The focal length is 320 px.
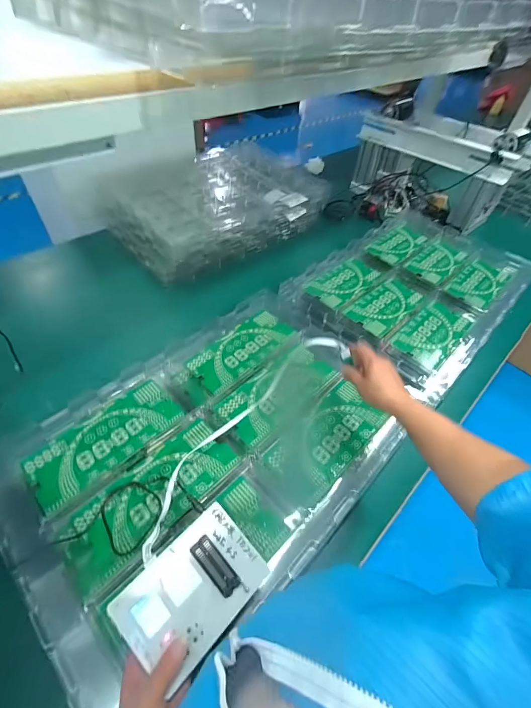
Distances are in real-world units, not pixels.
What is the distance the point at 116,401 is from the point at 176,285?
0.429 meters

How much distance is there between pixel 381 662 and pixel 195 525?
25.8 centimetres

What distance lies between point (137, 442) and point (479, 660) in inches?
19.68

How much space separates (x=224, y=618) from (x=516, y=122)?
154.8 centimetres

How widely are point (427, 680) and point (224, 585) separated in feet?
0.821

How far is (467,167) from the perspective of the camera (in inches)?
40.71

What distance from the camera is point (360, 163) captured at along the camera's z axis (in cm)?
125.8

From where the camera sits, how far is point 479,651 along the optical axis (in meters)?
0.176

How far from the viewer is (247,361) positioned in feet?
2.223

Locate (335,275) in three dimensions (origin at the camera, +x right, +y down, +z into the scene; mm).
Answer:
(187, -210, 866)

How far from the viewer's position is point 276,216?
104.4cm

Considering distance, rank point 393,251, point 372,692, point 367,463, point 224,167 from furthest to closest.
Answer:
point 224,167
point 393,251
point 367,463
point 372,692

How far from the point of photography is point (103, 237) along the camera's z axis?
3.940 ft

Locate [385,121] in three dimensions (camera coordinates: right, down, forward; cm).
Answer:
(43.6, -84.0, 116.7)

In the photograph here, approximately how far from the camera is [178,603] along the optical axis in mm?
355

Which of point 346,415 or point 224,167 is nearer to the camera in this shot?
point 346,415

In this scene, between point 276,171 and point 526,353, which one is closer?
point 276,171

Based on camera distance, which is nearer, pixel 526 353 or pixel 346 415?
pixel 346 415

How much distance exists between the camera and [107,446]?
53.5 centimetres

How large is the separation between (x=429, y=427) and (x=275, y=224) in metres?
0.849

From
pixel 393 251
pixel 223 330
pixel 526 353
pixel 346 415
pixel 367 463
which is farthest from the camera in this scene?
pixel 526 353

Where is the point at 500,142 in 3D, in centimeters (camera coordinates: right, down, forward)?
(70.5, -63.6, 97.0)

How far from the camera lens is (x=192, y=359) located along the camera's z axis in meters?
0.675
